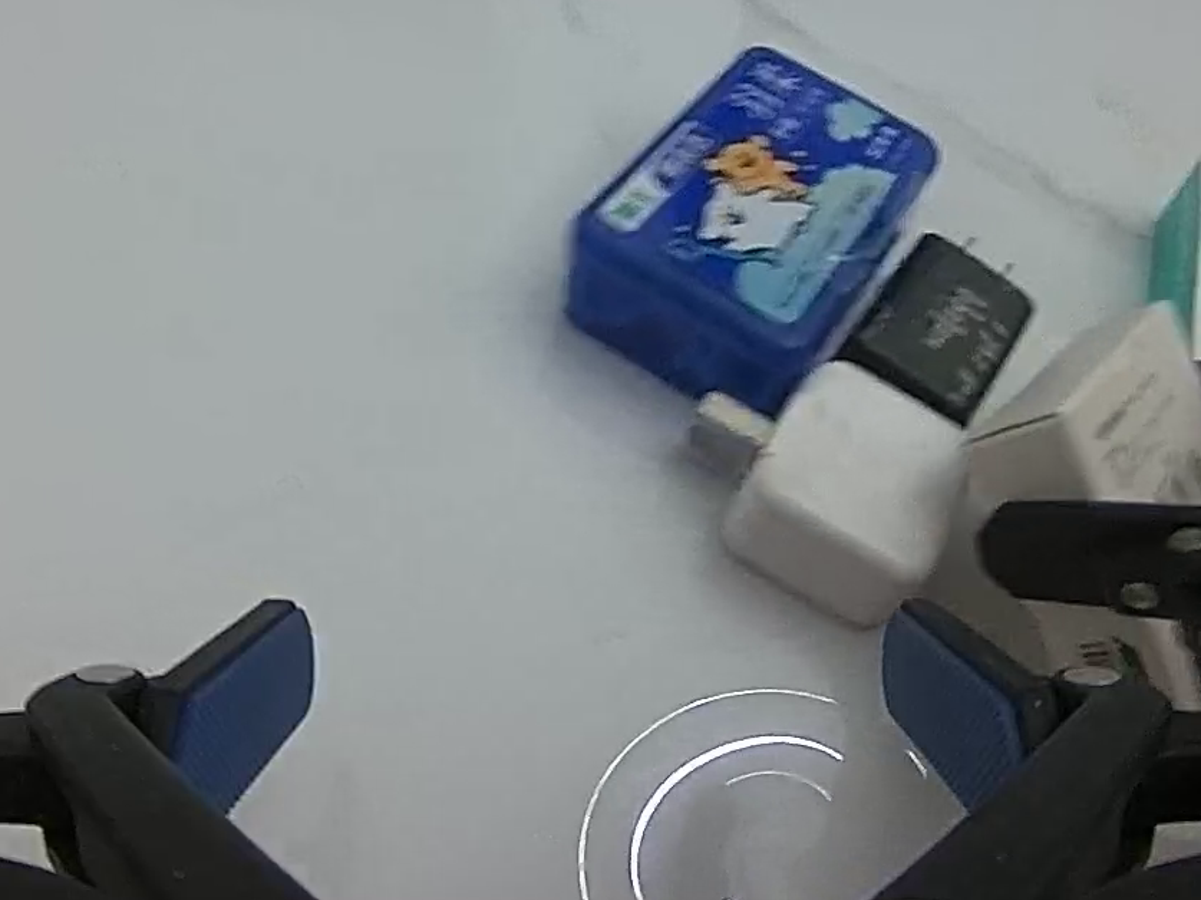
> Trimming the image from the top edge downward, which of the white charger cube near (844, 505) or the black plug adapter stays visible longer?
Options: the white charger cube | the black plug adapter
the white charger cube
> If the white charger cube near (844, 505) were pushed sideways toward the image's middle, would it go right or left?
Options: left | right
left
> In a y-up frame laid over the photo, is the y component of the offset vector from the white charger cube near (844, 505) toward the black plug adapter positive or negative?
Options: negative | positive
positive
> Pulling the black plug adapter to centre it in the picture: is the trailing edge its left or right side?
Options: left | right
right
